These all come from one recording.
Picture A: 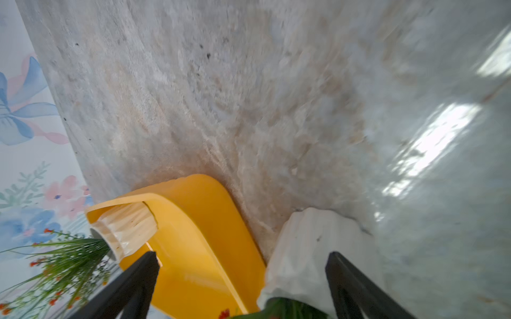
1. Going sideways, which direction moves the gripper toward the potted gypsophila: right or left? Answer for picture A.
left
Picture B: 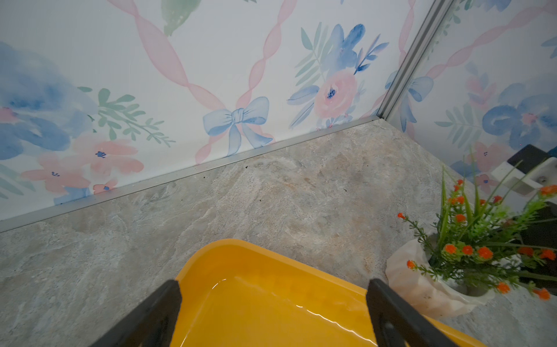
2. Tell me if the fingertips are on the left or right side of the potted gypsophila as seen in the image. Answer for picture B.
left
